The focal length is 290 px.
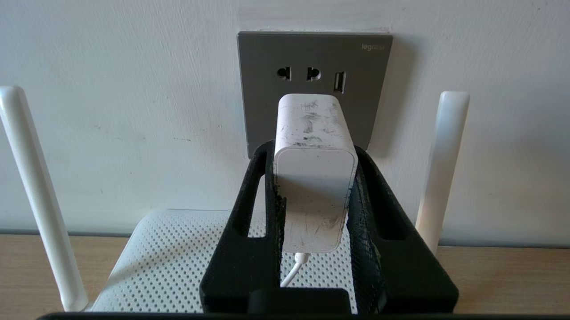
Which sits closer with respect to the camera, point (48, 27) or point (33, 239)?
point (48, 27)

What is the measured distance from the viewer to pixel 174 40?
0.601 ft

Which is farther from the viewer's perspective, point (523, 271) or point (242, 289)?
point (523, 271)

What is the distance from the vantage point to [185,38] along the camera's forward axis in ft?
0.597

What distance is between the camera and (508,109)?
0.671 feet

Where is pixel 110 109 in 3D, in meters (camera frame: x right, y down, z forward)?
(-0.131, -0.041, 0.214)

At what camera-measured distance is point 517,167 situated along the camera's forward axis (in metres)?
0.231

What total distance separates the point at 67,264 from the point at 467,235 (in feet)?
1.093

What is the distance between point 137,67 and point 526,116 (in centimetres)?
27.7

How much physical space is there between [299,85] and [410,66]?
0.074 metres

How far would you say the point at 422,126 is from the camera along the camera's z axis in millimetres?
213

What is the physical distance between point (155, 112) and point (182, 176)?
6.2cm

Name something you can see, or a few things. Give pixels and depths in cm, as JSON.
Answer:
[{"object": "wall socket", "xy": [267, 106], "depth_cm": 19.7}, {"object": "adapter", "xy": [311, 177], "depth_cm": 10.2}, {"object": "router", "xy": [177, 253], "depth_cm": 24.0}]

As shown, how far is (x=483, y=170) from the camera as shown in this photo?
0.233m

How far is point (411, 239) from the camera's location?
0.078 m

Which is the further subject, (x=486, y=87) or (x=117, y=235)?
(x=117, y=235)

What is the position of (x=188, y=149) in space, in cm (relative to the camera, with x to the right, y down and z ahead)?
(-7.9, -1.2, 23.3)

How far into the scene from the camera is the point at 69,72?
7.74 inches
